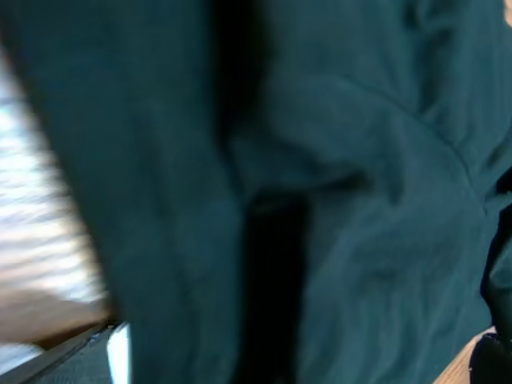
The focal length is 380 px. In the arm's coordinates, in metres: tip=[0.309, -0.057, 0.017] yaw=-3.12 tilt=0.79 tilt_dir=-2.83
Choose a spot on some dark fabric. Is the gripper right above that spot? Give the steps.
Dark fabric: pixel (317, 147)
Where the gripper would land: (228, 306)
Offset right in the image ≈ 0.030 m
Offset up in the image ≈ 0.046 m
Image right, in the arm's axes = (cos(yaw), sin(yaw)) = (cos(-3.12), sin(-3.12)) = (-1.000, -0.022)
Image up, in the arm's axes = (-sin(yaw), cos(yaw)) = (0.022, -1.000)
Move = offset right * image right + offset up * image up = 0.030 * (-1.000, -0.022) + 0.046 * (0.022, -1.000) = (-0.029, -0.047) m
Target = tip + move = (0.309, -0.057) + (-0.029, -0.047) = (0.280, -0.104) m
Length of the move = sqrt((-0.029)^2 + (-0.047)^2) = 0.055 m
Lined up (within 0.02 m)? 0.055 >= 0.02, so no
